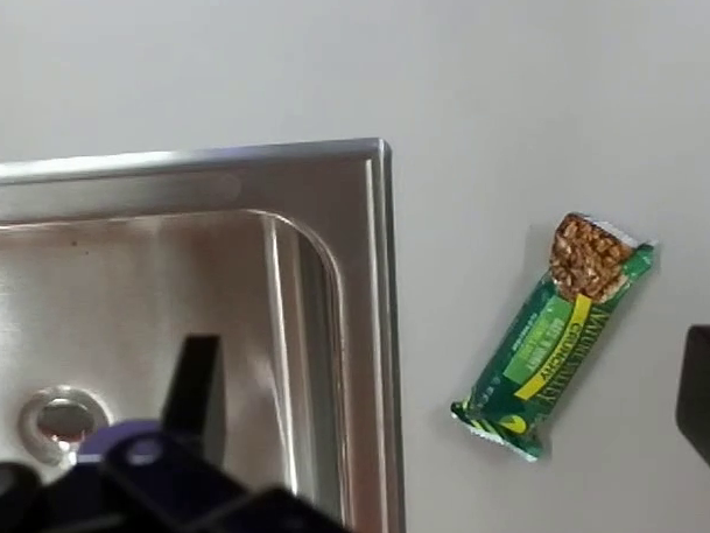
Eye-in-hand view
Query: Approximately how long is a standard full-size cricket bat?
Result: A standard full-size cricket bat is a little under one metre long.
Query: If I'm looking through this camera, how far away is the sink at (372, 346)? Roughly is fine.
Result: 48 centimeters
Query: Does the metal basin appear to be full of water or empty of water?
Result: Empty of water
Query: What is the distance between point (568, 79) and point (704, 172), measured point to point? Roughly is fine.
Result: 9 centimeters
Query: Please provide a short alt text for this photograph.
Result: A packaged granola bar lies on a pale countertop beside a stainless steel sink, with parts of a dark gripper visible at the edges.
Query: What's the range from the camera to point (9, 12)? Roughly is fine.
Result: 43 centimeters
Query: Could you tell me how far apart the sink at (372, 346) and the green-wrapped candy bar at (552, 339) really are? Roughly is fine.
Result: 10 centimeters
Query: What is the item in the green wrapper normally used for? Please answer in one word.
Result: Eating
